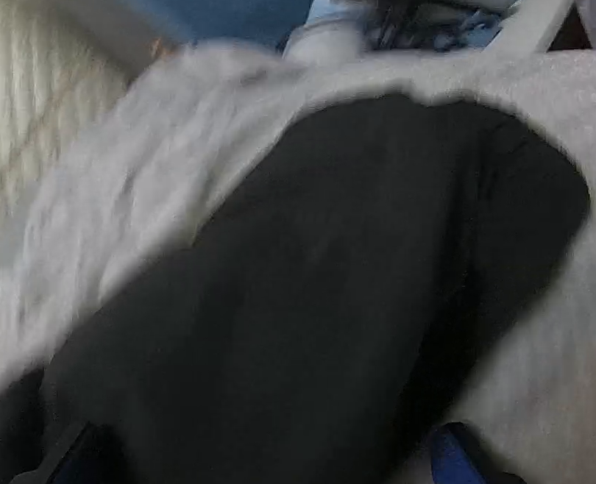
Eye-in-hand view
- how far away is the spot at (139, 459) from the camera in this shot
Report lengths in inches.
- Approx. 4.1in.
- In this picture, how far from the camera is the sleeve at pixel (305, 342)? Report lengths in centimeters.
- Approx. 11.5cm.
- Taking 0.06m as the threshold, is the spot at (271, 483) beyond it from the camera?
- Yes.
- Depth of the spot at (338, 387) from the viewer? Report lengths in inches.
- Approx. 4.1in.
